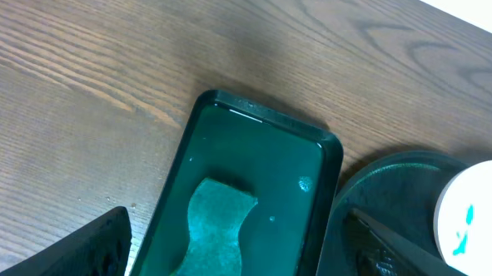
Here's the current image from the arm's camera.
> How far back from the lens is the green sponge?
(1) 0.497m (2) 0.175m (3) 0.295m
(3)
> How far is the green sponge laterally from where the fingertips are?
Left: 0.017m
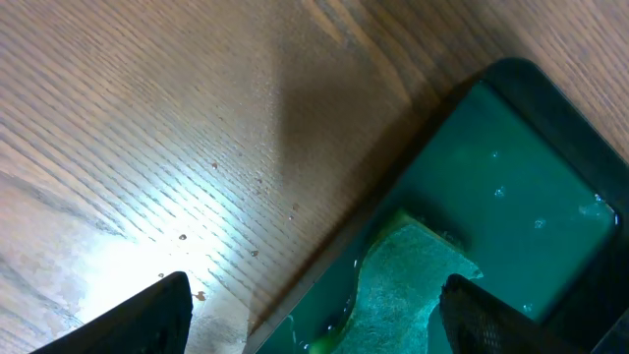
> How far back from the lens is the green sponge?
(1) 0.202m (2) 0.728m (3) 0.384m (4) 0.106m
(1)
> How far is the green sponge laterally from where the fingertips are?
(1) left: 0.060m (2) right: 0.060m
(2)
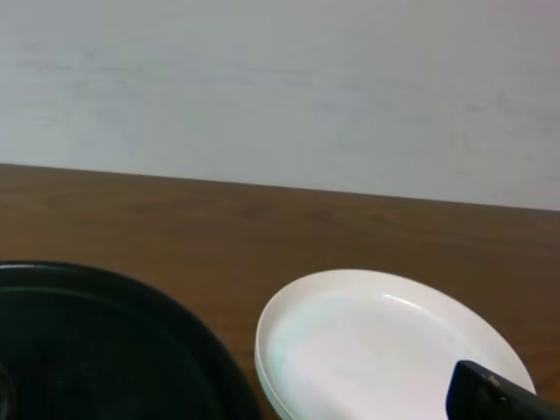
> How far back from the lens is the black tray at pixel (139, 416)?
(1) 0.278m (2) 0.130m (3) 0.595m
(1)
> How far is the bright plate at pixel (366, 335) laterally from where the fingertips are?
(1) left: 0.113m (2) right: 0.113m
(2)
